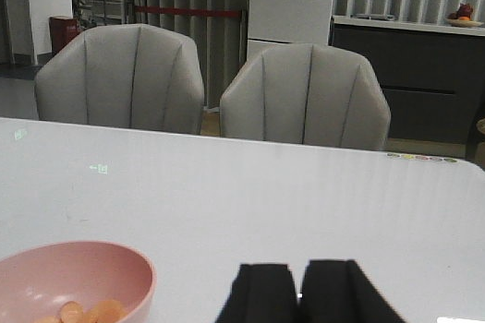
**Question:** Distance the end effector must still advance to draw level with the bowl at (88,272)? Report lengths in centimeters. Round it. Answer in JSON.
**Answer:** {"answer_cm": 23}

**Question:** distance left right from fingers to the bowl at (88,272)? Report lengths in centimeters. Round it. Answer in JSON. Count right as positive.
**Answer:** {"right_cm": -17}

